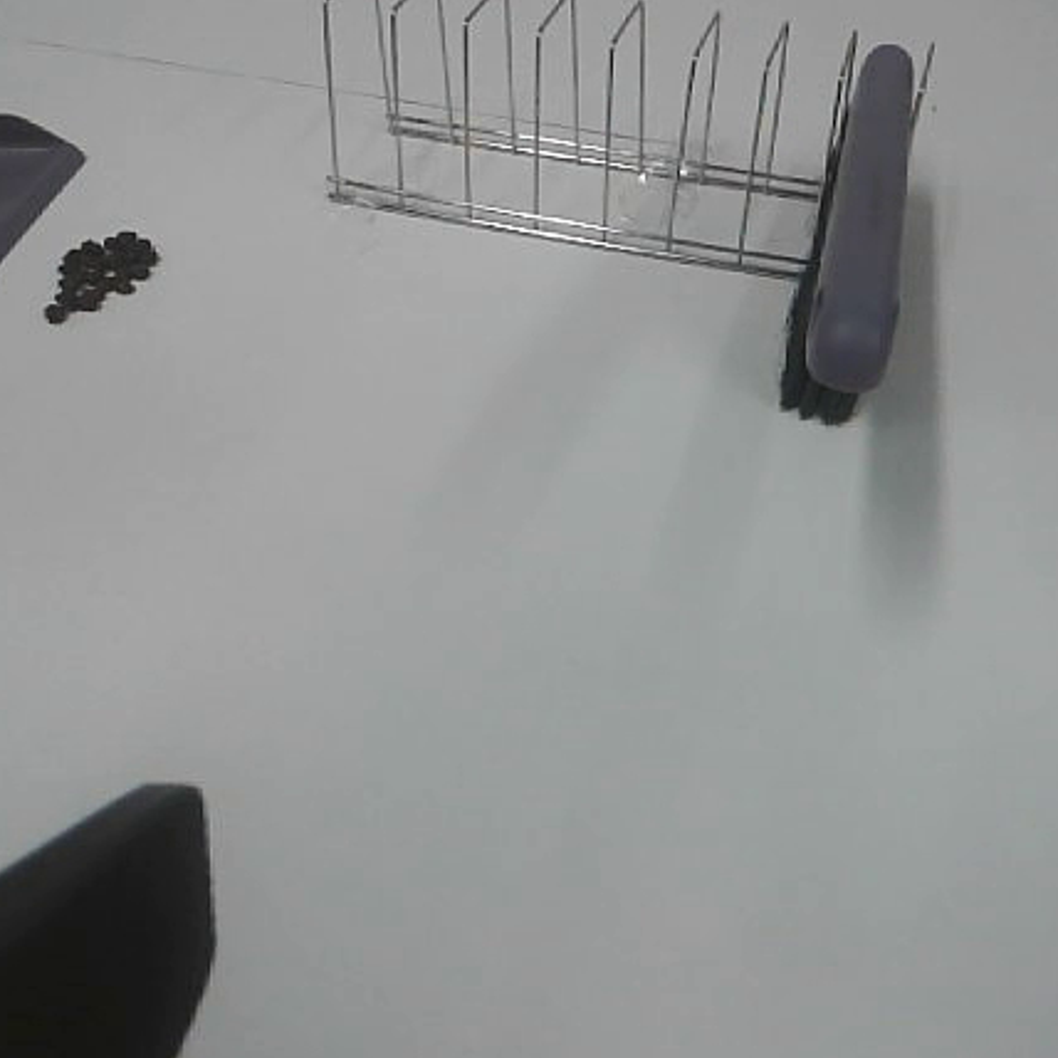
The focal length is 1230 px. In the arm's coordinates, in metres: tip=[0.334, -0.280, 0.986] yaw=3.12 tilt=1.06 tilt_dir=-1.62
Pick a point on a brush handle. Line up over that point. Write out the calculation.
Brush handle: at (859, 275)
Spot straight below the gripper: below the picture
Offset right in the picture ~ 0.071 m
Offset up in the picture ~ 0.269 m
Picture right, in the arm's axes = (cos(yaw), sin(yaw)) = (cos(3.12), sin(3.12)) = (-1.000, 0.022)
Picture up, in the arm's axes = (-sin(yaw), cos(yaw)) = (-0.022, -1.000)
Move = offset right * picture right + offset up * picture up = 0.071 * (-1.000, 0.022) + 0.269 * (-0.022, -1.000) = (-0.077, -0.267) m
Target = tip + move = (0.334, -0.280) + (-0.077, -0.267) = (0.257, -0.547) m
Length of the move = sqrt((-0.077)**2 + (-0.267)**2) = 0.278 m
Lined up already (within 0.02 m)? 0.278 >= 0.02, so no
